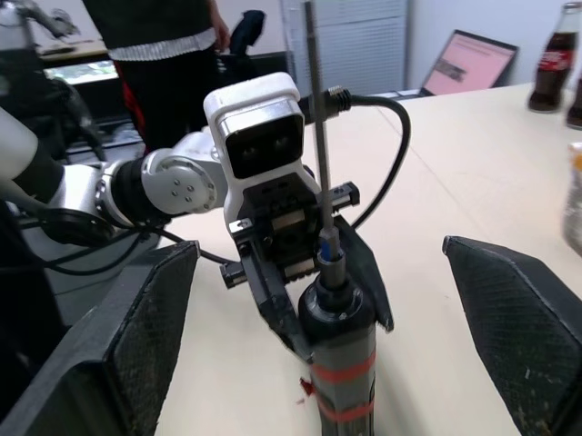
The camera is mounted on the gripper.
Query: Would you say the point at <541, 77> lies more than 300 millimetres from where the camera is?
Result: yes
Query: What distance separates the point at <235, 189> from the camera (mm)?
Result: 186 millimetres
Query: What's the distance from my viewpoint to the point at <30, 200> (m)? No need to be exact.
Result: 0.29 metres
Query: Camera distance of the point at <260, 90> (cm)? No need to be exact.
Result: 17 centimetres
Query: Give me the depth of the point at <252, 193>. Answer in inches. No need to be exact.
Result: 8 inches
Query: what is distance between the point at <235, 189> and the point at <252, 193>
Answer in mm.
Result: 9 millimetres
